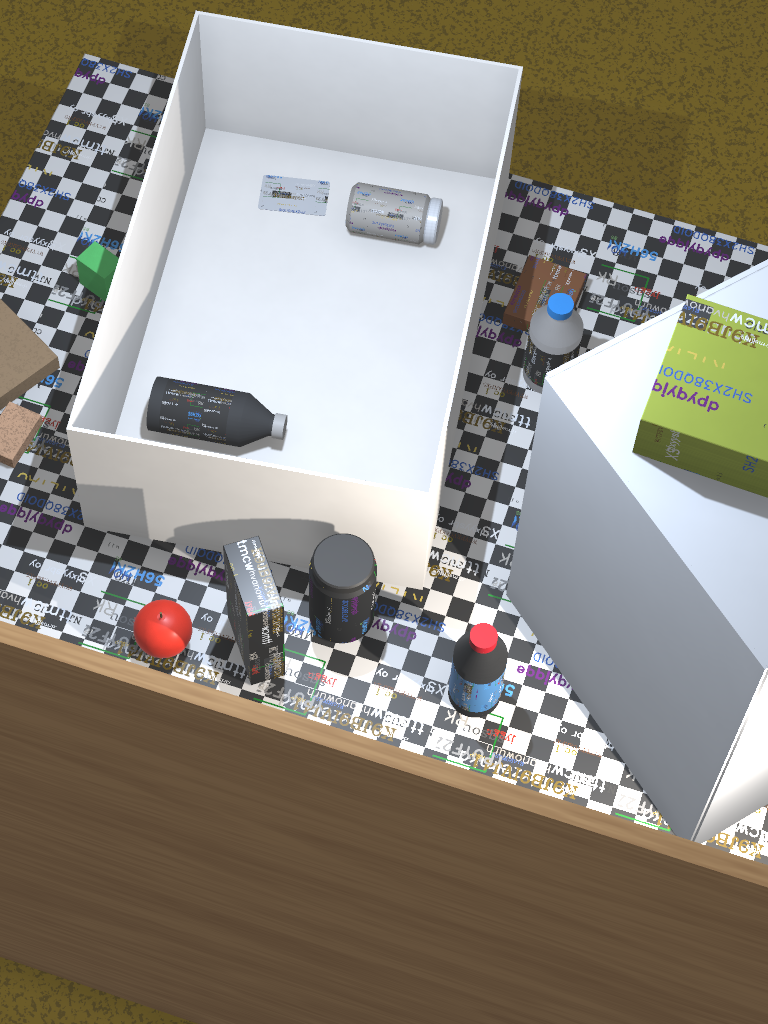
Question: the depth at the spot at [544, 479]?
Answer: 2.25 metres

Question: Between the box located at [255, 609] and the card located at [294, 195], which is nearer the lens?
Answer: The box

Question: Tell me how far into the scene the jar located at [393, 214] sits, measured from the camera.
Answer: 2.71 metres

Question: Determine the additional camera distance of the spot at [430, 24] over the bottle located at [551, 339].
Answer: 1.22 metres

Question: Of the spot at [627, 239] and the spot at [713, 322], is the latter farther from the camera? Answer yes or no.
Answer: No

